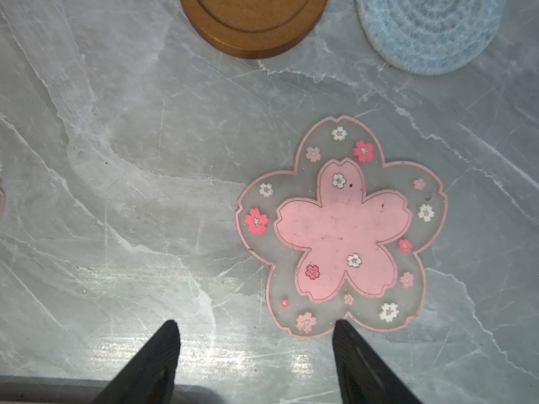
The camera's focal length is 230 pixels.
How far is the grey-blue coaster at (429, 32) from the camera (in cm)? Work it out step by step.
Real size ≈ 8.9 cm
Opposite edges: (366, 37), (493, 37)
Size in the image = 493 - 366 = 127 px
Depth = focal length · real size / size in the image = 230 · 8.9 / 127 = 16.1 cm
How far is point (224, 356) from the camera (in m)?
0.176
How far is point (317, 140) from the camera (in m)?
0.170
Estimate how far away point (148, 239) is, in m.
0.171
